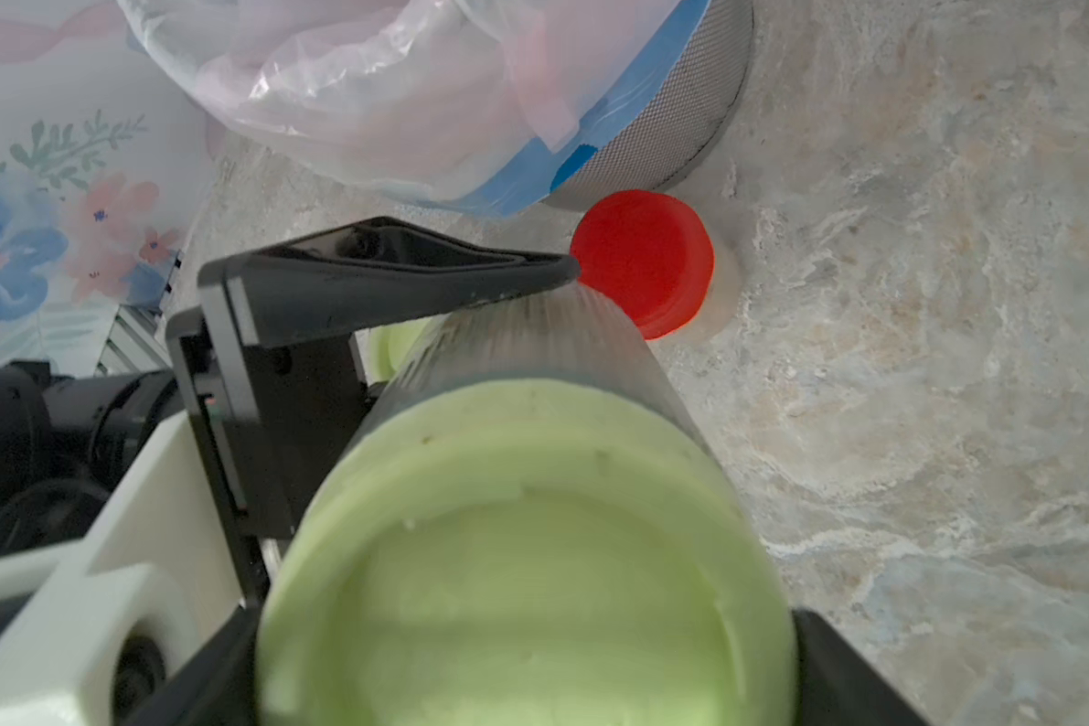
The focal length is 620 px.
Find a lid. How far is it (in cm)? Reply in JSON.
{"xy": [640, 243], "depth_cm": 30.4}
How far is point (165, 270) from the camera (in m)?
0.73
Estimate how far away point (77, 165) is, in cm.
61.8
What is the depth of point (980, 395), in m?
0.34
